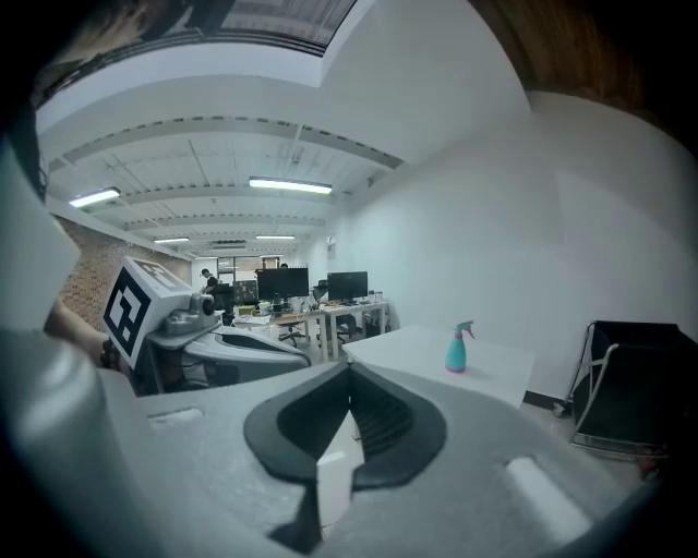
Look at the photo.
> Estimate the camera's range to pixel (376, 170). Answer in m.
Looking through the camera, pixel (376, 170) is about 2.41 m away.
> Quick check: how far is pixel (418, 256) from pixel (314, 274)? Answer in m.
The distance of pixel (418, 256) from pixel (314, 274) is about 3.40 m.
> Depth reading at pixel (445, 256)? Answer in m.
The image puts pixel (445, 256) at a depth of 1.57 m.
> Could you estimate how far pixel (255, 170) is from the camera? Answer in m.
Pixel (255, 170) has a depth from the camera of 2.06 m.
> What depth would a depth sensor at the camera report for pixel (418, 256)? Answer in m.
The z-distance from the camera to pixel (418, 256) is 1.87 m.
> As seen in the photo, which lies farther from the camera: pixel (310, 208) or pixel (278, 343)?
When pixel (310, 208) and pixel (278, 343) are compared by camera distance, the farther is pixel (310, 208).
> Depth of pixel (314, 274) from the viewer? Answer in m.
The camera sees pixel (314, 274) at a depth of 4.71 m.
